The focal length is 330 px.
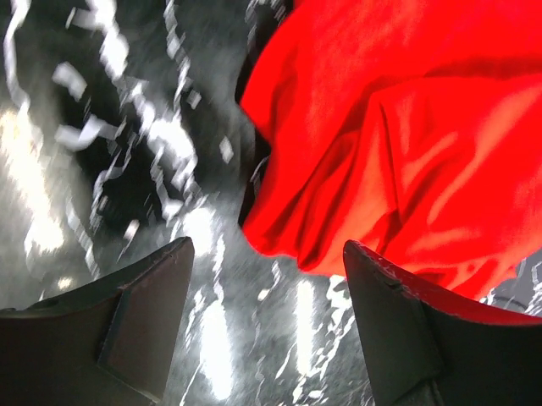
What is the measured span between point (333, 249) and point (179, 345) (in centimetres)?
10.7

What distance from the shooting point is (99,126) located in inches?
5.32

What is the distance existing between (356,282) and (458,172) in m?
0.086

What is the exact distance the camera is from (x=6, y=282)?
0.142 metres

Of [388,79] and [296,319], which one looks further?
[296,319]

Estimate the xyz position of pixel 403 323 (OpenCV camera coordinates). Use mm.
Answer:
(33, 30, 84)

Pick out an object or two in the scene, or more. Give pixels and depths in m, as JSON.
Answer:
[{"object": "red t-shirt", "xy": [398, 128], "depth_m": 0.160}]

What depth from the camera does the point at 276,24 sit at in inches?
5.90

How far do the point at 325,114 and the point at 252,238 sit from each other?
7.4cm

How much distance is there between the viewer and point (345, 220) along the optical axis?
166 mm

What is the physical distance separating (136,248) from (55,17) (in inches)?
3.90

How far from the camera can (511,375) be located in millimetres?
51

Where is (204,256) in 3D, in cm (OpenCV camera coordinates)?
(-3.7, 2.7, 17.8)

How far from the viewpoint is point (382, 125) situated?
0.524ft

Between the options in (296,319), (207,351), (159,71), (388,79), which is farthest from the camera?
(296,319)

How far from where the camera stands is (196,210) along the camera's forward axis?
16.7cm

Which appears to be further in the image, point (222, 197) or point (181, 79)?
point (222, 197)

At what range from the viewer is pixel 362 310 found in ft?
0.393
